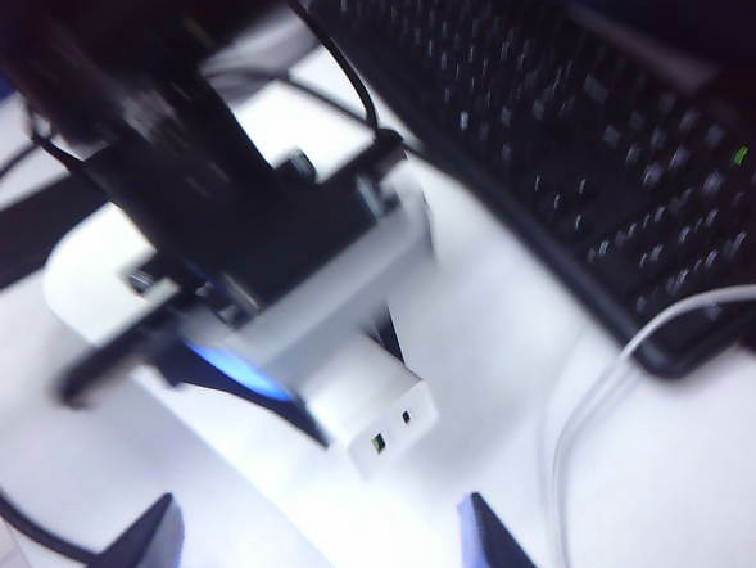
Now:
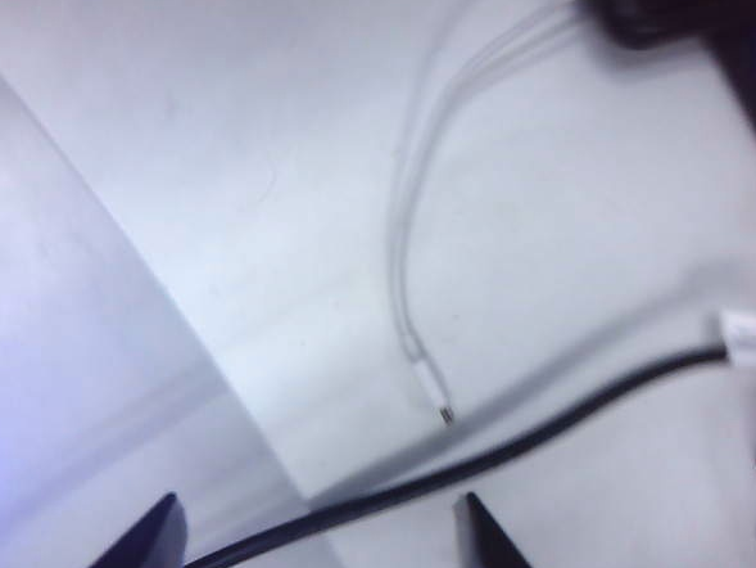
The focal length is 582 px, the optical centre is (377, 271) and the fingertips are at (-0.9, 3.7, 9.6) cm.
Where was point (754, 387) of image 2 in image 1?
out of view
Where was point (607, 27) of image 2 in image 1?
[651, 373]
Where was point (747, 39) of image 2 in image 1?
out of view
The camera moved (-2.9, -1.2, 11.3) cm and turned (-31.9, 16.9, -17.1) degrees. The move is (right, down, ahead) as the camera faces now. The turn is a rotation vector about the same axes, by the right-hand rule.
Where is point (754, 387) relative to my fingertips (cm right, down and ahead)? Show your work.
In image 1: out of view, so can't triangulate
Depth: about 24.8 cm
Right of the camera = (x - centre x) * depth / focal length = (754 - 377) * 24.8 / 582 = 16.1 cm
Down from the camera = (y - centre y) * depth / focal length = (387 - 271) * 24.8 / 582 = 4.9 cm
From the fingertips = (right, down, depth) - fingertips = (16.1, 4.9, 24.8) - (-0.9, 3.7, 9.6) = (17.0, 1.2, 15.2) cm
If I closed now, would that point be between the fingertips? no
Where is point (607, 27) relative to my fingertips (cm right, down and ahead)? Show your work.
In image 1: (651, 373)
Lens distortion: small
With the camera's turn undone = (651, 373) rotated by (31.9, -16.9, 17.1) degrees = (475, 94)
Disparity in x = 475 - 607 = -132 px
Pixels from centre = 475 - 377 = 98 px
Depth = (focal length * move right - pixels from centre * move ahead) / disparity = (582 * (-2.9) - 98 * 11.3) / (-132) = (-1687.8 - 1107.4) / (-132) = -2795.2 / (-132) = 21.2 cm
Right of the camera = (x - centre x) * depth / focal length = (607 - 377) * 21.2 / 582 = 8.4 cm
Down from the camera = (y - centre y) * depth / focal length = (27 - 271) * 21.2 / 582 = -8.9 cm
From the fingertips = (right, down, depth) - fingertips = (8.4, -8.9, 21.2) - (-0.9, 3.7, 9.6) = (9.3, -12.6, 11.6) cm
If I closed now, would that point be between the fingertips? no
